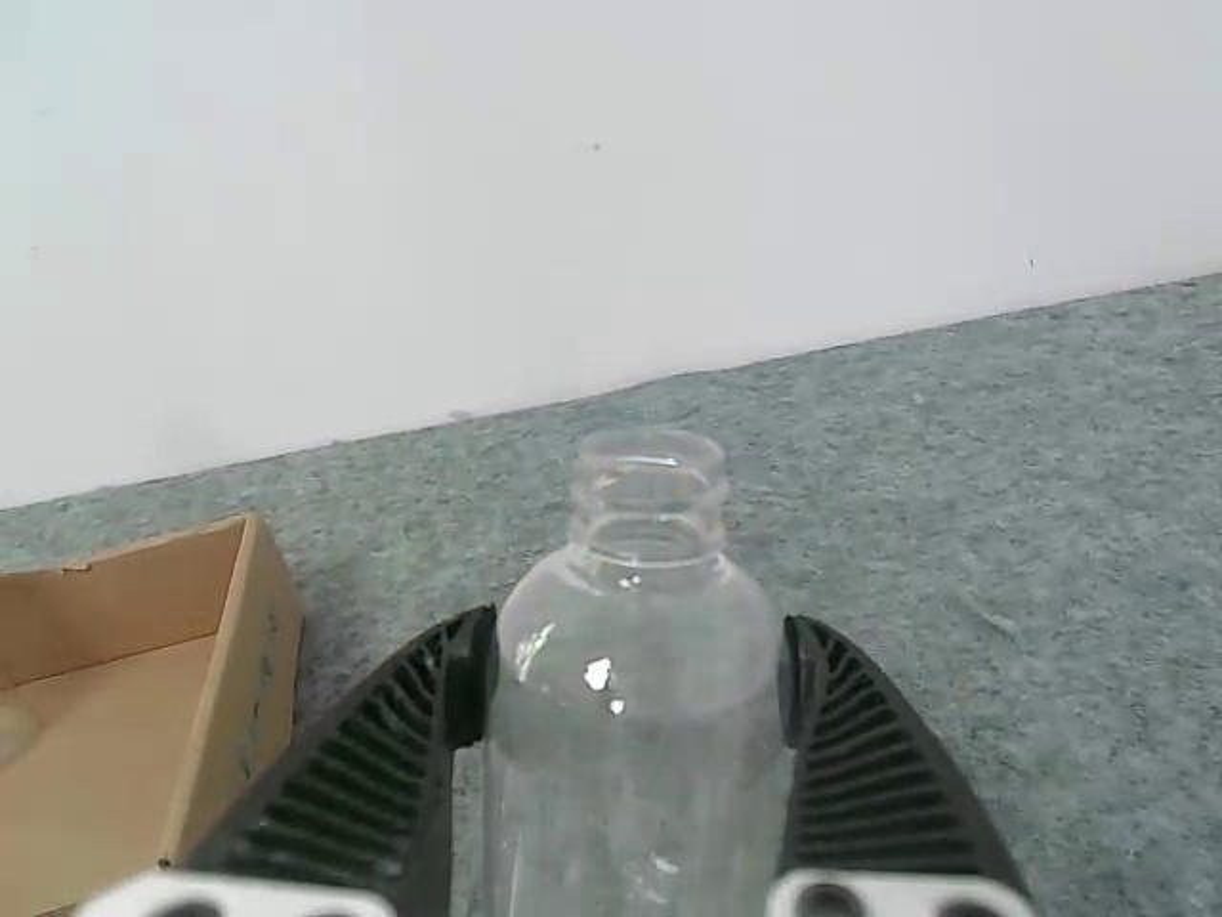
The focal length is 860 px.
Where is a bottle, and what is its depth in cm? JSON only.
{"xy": [631, 717], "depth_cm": 11.5}
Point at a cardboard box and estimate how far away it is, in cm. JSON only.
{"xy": [149, 654], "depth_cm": 34.6}
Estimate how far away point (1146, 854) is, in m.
0.231
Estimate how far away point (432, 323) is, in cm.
44.9
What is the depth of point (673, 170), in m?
0.426
